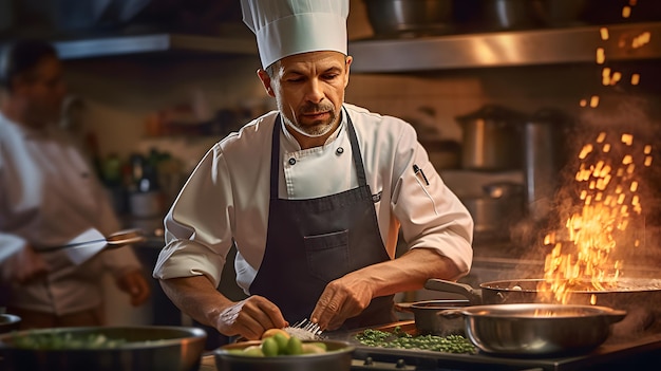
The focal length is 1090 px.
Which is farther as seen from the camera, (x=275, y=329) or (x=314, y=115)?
(x=314, y=115)

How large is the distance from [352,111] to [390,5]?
1.58 m

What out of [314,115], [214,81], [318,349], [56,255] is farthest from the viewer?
[214,81]

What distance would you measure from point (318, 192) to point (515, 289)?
60cm

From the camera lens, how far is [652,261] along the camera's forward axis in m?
3.71

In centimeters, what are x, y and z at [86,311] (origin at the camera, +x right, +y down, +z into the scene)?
(-98, 51, 439)

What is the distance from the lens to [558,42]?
13.0ft

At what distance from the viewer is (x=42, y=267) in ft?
13.8

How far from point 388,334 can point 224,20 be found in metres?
3.15

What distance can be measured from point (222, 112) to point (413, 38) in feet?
4.97

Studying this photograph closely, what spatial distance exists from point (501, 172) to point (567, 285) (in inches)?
82.8

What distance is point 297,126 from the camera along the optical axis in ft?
9.02

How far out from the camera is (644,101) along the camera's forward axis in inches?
168

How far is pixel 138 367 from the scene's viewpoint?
1.75 m

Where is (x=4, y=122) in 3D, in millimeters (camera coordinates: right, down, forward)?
(-1307, -254, 4375)

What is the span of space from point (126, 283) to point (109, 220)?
1.93 feet

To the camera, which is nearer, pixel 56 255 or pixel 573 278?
pixel 573 278

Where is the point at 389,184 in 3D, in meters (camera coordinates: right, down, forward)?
(0.15, 0.00, 2.82)

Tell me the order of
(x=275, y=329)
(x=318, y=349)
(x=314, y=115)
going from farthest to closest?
(x=314, y=115), (x=275, y=329), (x=318, y=349)

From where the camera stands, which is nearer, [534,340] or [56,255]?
[534,340]

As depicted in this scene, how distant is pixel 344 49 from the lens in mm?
2795

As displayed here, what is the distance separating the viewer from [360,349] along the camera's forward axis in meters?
2.26

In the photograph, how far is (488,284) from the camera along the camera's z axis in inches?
98.5
